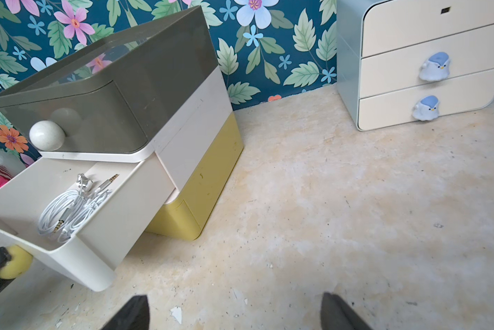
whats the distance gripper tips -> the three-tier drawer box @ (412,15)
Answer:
14.0 inches
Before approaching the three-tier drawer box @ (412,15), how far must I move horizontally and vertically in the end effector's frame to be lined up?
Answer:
right 8.3 inches / up 4.7 inches
